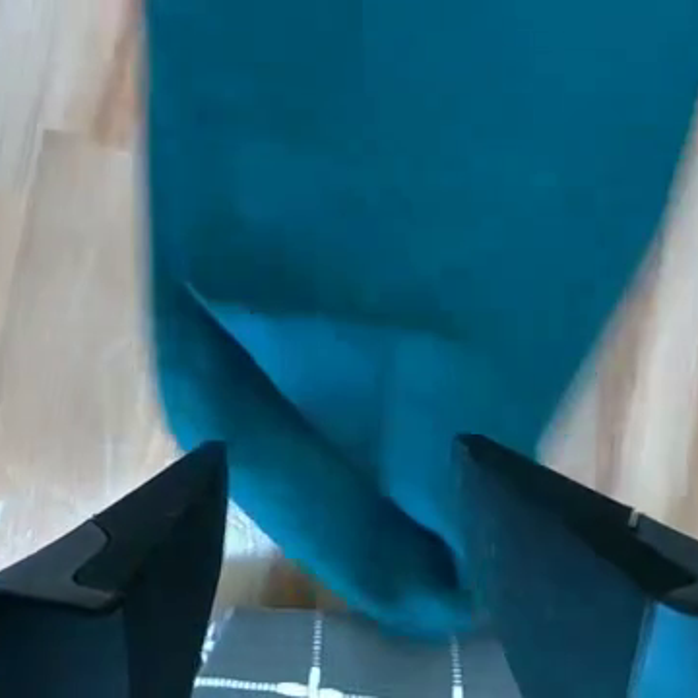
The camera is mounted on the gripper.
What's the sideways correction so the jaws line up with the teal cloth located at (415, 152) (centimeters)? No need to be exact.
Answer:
right by 3
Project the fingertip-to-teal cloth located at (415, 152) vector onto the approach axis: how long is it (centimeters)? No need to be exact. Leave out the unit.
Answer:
12
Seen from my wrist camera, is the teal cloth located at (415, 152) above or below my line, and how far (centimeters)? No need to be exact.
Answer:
up by 5
